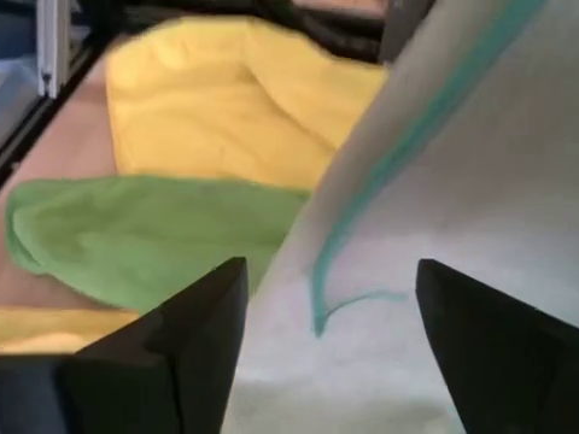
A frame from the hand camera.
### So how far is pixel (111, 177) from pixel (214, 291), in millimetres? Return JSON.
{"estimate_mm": 270}

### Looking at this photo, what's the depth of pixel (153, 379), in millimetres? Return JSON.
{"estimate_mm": 62}

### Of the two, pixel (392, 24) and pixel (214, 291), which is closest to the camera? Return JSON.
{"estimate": "pixel (214, 291)"}

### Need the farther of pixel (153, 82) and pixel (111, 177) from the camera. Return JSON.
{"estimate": "pixel (153, 82)"}

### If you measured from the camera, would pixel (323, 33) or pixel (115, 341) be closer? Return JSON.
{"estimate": "pixel (115, 341)"}

